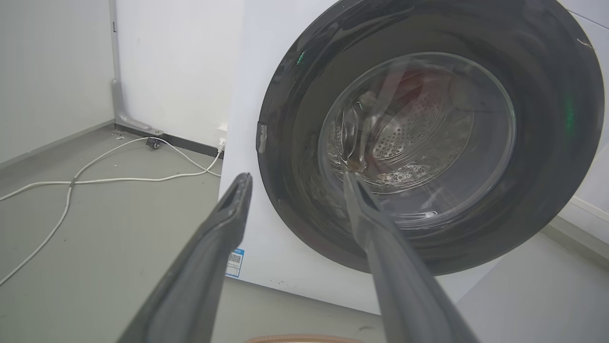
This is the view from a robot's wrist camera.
Judging by depth only, is the surface at (93, 17) nearer to the viewer than the surface at (431, 116)? no
Distance of the surface at (208, 178) from the lens? Use cm. No need to be exact. 102 centimetres, roughly.
How far is the surface at (68, 296) beyond the surface at (482, 150) as seen from the camera? Use cm. No need to be exact. Roughly 12 centimetres farther from the camera.
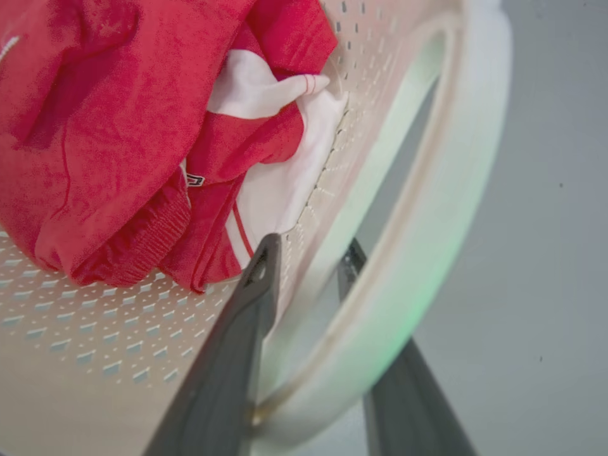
Distance of the surface at (494, 436) from the lens? Use cm. No need to be exact. 25 centimetres, roughly.
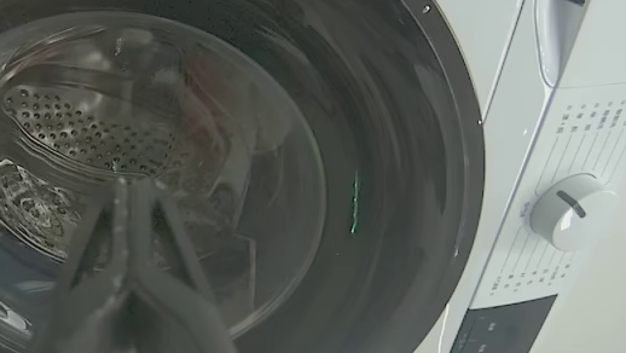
Distance of the surface at (271, 224) from the lens? Use cm. No need to be exact. 47 centimetres, roughly.
